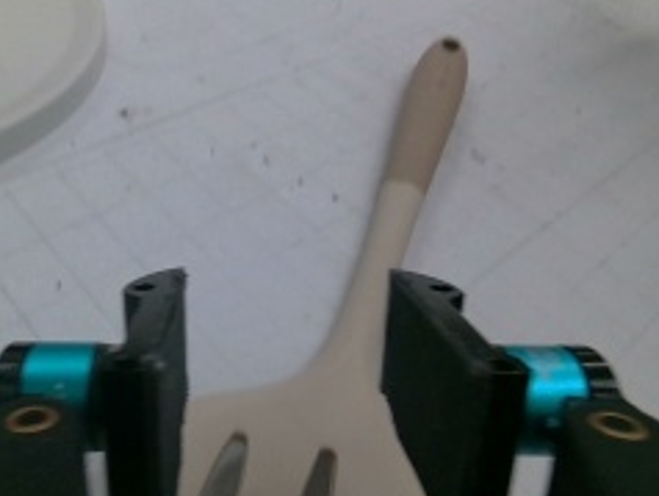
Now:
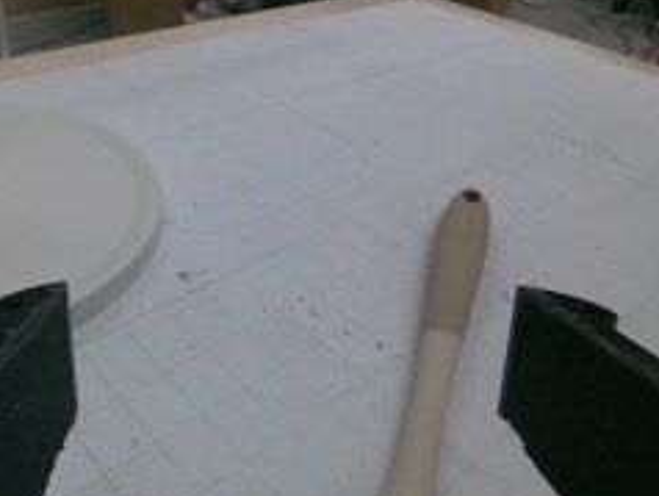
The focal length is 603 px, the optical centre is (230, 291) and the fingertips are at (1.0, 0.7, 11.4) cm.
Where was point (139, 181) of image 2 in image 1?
[79, 5]
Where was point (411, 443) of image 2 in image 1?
[359, 297]
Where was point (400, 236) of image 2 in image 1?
[368, 86]
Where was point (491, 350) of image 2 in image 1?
[455, 209]
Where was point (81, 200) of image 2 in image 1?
[10, 23]
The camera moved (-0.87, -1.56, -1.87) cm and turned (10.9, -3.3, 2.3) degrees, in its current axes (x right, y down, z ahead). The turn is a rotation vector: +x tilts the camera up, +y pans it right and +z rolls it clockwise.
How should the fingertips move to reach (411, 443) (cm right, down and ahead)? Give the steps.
In image 1: (359, 297)
Lens distortion: small
Corrected for the turn = (359, 297) rotated by (-10.9, 3.3, -2.3) degrees = (401, 408)
Shift in y = 408 - 443 = -35 px
Pixels from centre = 408 - 291 = 117 px
Depth = (focal length * move down - pixels from centre * move ahead) / shift = (603 * (-1.56) - 117 * (-1.87)) / (-35) = (-940.68 - (-218.79)) / (-35) = -721.89 / (-35) = 20.6 cm
Right of the camera = (x - centre x) * depth / focal length = (411 - 230) * 20.6 / 603 = 6.2 cm
Down from the camera = (y - centre y) * depth / focal length = (443 - 291) * 20.6 / 603 = 5.2 cm
From the fingertips = (right, down, depth) - fingertips = (6.2, 5.2, 20.6) - (1.0, 0.7, 11.4) = (5.2, 4.5, 9.2) cm
Between the fingers? no
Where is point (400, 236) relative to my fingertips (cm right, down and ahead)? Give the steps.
In image 1: (368, 86)
Lens distortion: small
Corrected for the turn = (368, 86) rotated by (-10.9, 3.3, -2.3) degrees = (392, 200)
Shift in y = 200 - 236 = -36 px
Pixels from centre = 200 - 291 = -91 px
Depth = (focal length * move down - pixels from centre * move ahead) / shift = (603 * (-1.56) - (-91) * (-1.87)) / (-36) = (-940.68 - 170.17) / (-36) = -1110.85 / (-36) = 30.9 cm
Right of the camera = (x - centre x) * depth / focal length = (400 - 230) * 30.9 / 603 = 8.7 cm
Down from the camera = (y - centre y) * depth / focal length = (236 - 291) * 30.9 / 603 = -2.8 cm
From the fingertips = (right, down, depth) - fingertips = (8.7, -2.8, 30.9) - (1.0, 0.7, 11.4) = (7.7, -3.5, 19.5) cm
Between the fingers? no
